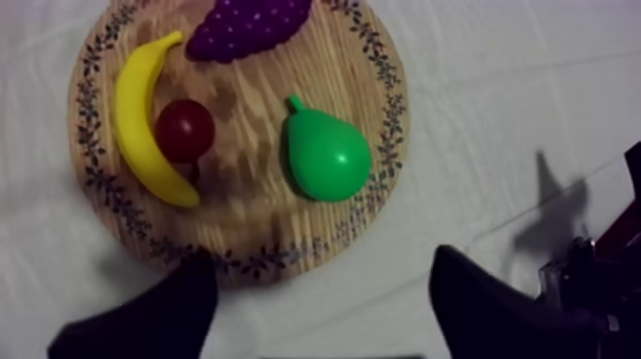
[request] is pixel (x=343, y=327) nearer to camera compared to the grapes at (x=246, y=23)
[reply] no
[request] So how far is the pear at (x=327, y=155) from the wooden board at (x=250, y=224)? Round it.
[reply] 4 in
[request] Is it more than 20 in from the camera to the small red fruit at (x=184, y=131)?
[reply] no
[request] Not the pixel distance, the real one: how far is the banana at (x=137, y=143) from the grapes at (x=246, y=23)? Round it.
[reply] 5 in
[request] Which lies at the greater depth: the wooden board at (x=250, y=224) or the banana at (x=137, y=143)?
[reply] the wooden board
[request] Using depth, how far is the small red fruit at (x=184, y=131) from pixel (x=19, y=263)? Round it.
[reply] 9 in
